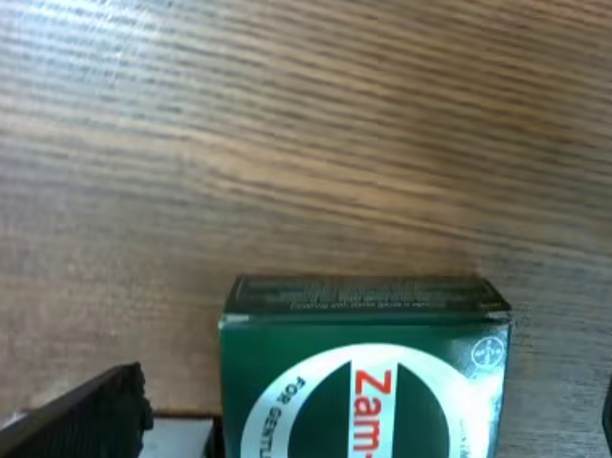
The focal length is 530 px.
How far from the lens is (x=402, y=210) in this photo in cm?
12.9

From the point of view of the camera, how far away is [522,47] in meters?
0.12

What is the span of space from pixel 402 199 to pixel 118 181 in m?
0.07

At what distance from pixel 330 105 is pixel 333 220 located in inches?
1.09

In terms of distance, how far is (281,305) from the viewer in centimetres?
11.6

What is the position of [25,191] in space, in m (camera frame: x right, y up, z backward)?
(-0.064, 0.009, -0.131)

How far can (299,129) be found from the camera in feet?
0.41

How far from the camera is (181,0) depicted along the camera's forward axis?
11.8 centimetres

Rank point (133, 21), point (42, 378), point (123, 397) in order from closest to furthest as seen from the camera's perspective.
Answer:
point (123, 397), point (133, 21), point (42, 378)

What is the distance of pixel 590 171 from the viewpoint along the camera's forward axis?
0.12m

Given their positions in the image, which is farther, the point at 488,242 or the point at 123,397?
the point at 488,242

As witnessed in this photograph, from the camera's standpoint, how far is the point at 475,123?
122 mm

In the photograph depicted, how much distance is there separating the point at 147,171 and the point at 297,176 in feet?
0.12

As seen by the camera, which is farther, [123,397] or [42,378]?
[42,378]

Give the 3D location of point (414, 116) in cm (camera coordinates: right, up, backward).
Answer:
(2.6, 2.7, -12.2)

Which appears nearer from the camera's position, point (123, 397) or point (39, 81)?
point (123, 397)

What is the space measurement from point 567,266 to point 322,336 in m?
0.07

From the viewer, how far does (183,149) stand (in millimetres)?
127

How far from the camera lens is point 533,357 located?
0.14m

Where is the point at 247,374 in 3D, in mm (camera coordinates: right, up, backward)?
(-12, -30, -114)

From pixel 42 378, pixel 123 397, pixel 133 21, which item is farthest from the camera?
pixel 42 378

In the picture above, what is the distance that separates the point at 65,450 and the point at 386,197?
0.268ft
